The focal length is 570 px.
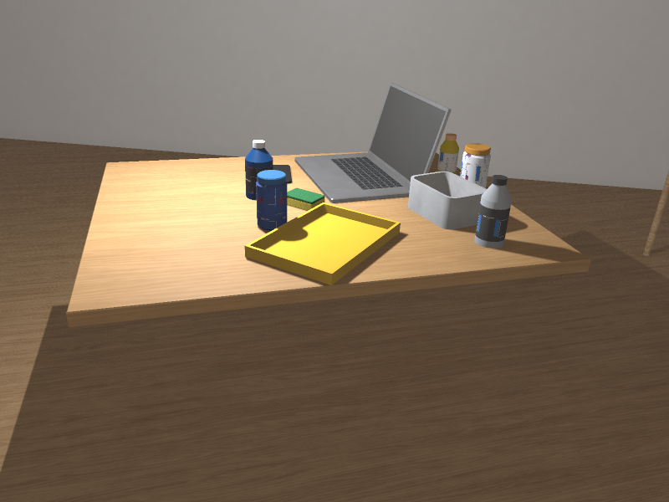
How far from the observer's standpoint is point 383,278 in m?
1.08

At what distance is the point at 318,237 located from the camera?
122.3 centimetres

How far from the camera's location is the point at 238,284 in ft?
3.40

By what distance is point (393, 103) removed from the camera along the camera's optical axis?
1.66 metres

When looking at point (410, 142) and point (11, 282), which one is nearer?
point (410, 142)

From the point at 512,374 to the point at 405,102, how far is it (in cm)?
93.4

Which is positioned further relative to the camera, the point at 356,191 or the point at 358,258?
the point at 356,191

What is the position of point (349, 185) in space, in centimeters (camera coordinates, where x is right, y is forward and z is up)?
(3.8, 149.7, 17.1)

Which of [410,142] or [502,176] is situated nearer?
[502,176]

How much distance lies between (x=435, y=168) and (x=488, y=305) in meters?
0.78

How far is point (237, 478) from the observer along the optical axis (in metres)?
1.44

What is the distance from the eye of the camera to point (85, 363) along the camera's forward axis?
6.004 feet

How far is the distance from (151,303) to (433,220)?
0.66 m

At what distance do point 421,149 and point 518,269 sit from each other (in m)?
0.48

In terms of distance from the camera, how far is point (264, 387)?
175.7 cm

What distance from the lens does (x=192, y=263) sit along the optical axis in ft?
3.61

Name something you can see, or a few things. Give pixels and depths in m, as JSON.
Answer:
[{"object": "laptop", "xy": [388, 153], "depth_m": 1.649}, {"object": "bottle", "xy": [493, 214], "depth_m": 1.180}, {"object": "jar", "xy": [476, 163], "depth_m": 1.408}, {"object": "bin", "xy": [443, 205], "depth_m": 1.277}]

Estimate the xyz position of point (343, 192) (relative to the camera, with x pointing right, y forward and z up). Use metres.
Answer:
(0.022, 1.445, 0.146)
